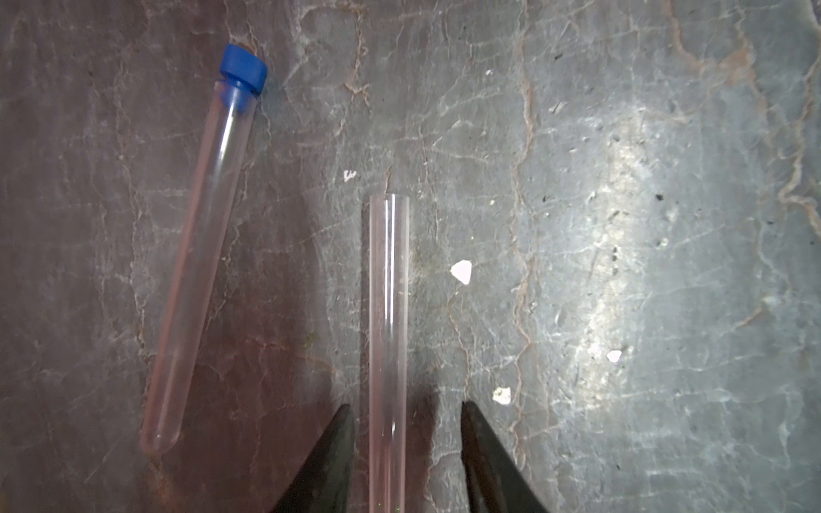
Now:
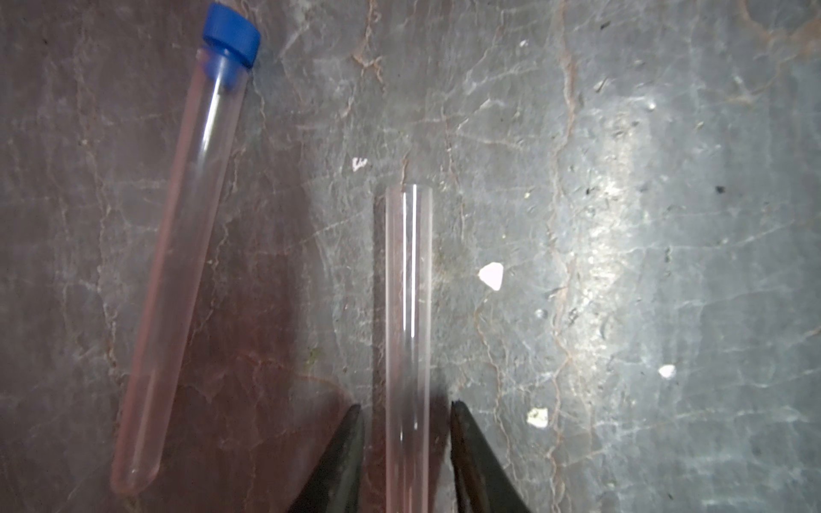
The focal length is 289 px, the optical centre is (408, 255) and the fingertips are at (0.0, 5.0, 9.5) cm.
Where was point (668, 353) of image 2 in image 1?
[615, 340]
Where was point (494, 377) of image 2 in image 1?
[464, 359]
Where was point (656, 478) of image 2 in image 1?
[605, 450]
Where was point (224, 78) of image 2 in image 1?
[237, 104]
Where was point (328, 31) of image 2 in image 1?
[324, 63]
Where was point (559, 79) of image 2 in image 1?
[519, 103]
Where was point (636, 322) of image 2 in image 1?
[587, 313]
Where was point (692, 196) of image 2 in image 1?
[635, 203]
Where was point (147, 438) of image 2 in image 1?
[170, 409]
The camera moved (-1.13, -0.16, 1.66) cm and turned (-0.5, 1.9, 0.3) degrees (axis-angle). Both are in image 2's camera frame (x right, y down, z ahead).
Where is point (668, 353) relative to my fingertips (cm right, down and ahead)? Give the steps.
In image 1: (615, 340)
Lens distortion: small
Without the rotation = (615, 340) rotated by (0.5, -1.9, -0.3) degrees = (601, 334)
Shift in x = 601 - 668 = -67 px
Pixels from centre = 601 - 408 = 193 px
Depth = (focal length × move right - pixels from centre × move ahead) / shift = (289 × (-1.13) - 193 × 1.66) / (-67) = (-326.57 - 320.38) / (-67) = -646.95 / (-67) = 9.7 cm
Right of the camera ≈ 8.7 cm
Down from the camera ≈ 3.1 cm
From the fingertips = (right, down, depth) - fingertips = (8.7, 3.1, 9.7) - (0.0, 5.0, 9.5) = (8.7, -1.9, 0.2) cm
Would the fingertips close on that exact spot? no
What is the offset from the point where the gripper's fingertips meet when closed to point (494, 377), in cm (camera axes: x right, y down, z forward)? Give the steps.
In image 1: (464, 359)
Lens distortion: small
Without the rotation = (464, 359) rotated by (0.5, -1.9, -0.3) degrees = (454, 355)
Shift in x = 454 - 494 = -40 px
Pixels from centre = 454 - 408 = 46 px
Depth = (focal length × move right - pixels from centre × move ahead) / shift = (289 × (-1.13) - 46 × 1.66) / (-40) = (-326.57 - 76.36) / (-40) = -402.93 / (-40) = 10.1 cm
Right of the camera ≈ 3.0 cm
Down from the camera ≈ 4.0 cm
From the fingertips = (right, down, depth) - fingertips = (3.0, 4.0, 10.1) - (0.0, 5.0, 9.5) = (3.0, -1.0, 0.6) cm
Would the fingertips close on that exact spot? maybe
